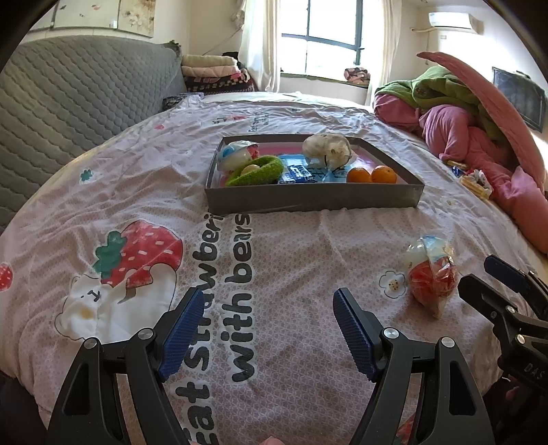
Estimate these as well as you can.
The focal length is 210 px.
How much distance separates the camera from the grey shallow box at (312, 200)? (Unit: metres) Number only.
0.240
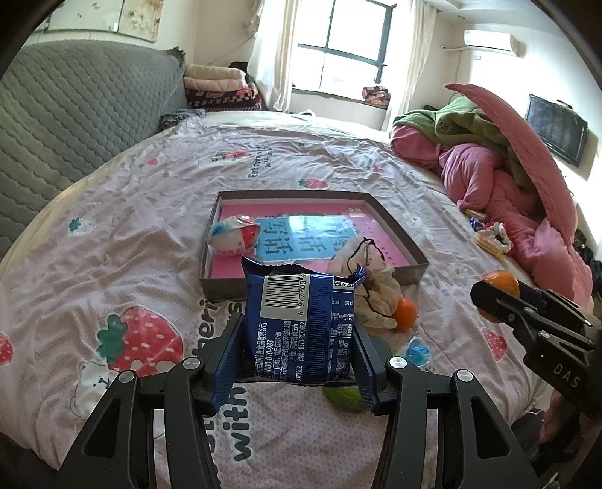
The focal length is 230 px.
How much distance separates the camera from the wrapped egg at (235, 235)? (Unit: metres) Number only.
0.286
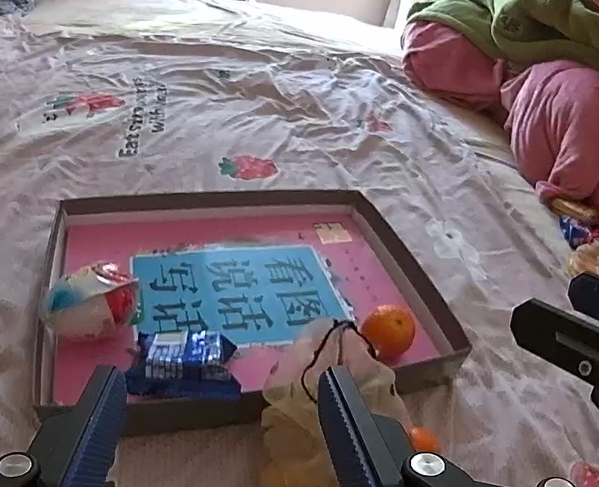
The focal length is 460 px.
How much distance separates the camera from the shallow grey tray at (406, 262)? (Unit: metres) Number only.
0.413
